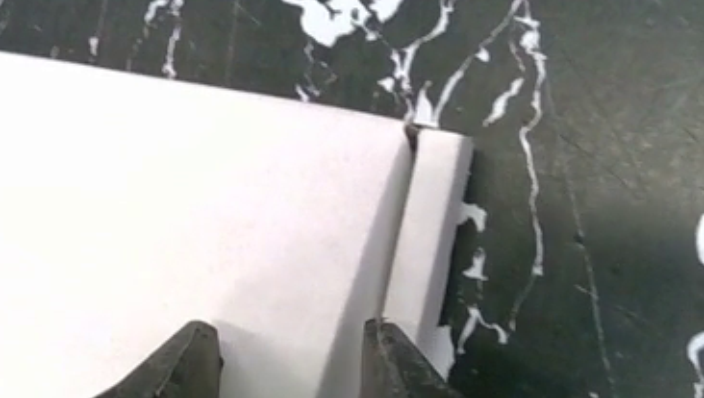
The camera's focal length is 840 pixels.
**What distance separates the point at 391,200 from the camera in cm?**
16.0

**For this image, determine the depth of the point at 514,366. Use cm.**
18.1

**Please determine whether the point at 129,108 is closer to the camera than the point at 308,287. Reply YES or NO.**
NO

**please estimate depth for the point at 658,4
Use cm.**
17.6

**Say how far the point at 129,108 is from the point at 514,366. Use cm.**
10.0

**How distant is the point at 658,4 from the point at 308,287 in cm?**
9.3

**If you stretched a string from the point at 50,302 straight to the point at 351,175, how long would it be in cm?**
6.6

